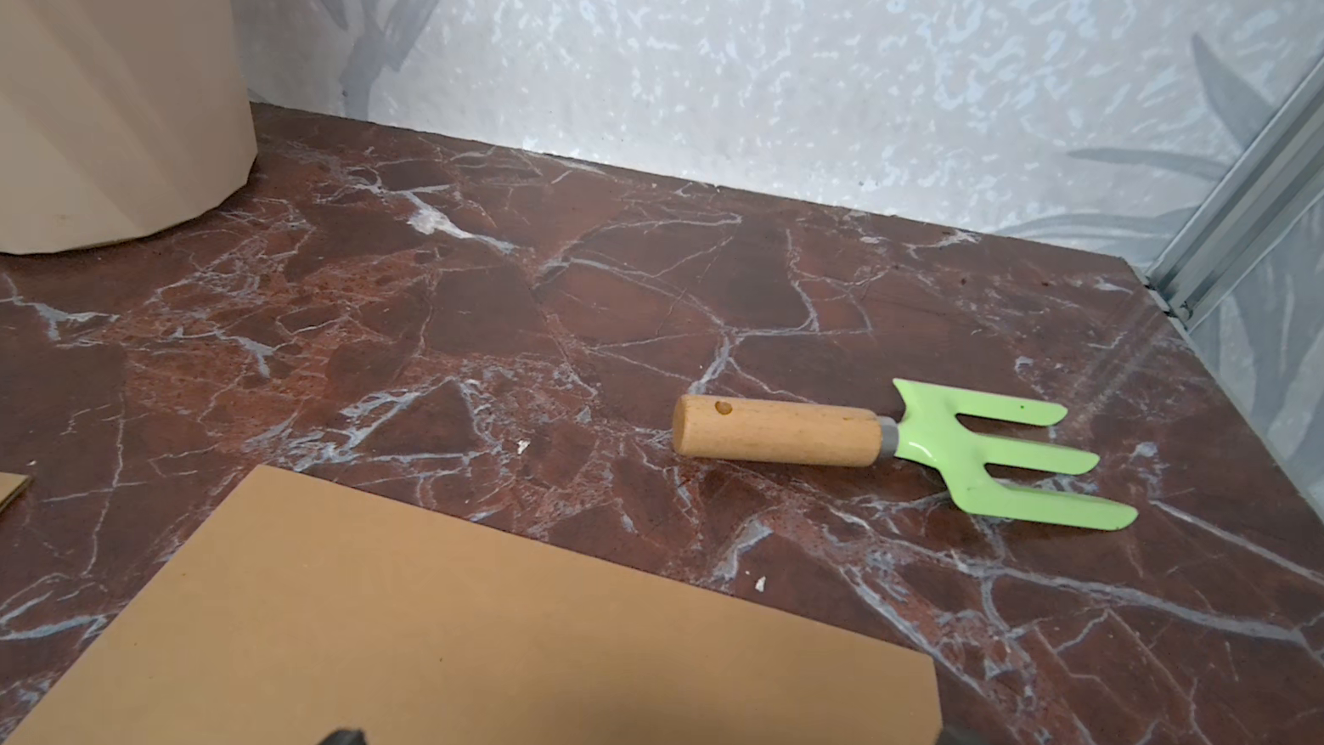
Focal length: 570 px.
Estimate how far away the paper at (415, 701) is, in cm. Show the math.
True size ≈ 25.1 cm
Endpoints: (43, 701), (937, 701)
Apparent size = 937 - 43 = 894 px
Distance = focal length · true size / apparent size = 570 · 25.1 / 894 = 16.0 cm
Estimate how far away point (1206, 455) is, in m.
0.268
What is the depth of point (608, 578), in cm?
19.2
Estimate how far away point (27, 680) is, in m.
0.157
